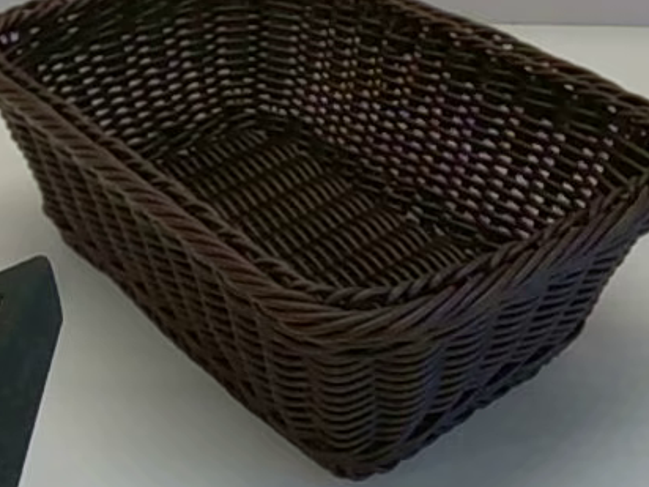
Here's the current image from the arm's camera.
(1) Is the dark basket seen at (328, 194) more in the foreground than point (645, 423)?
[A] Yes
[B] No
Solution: B
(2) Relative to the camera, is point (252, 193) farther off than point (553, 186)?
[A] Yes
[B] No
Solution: A
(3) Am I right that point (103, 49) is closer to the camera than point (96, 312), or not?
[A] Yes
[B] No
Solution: B
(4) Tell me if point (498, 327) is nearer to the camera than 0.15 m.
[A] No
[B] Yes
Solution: A
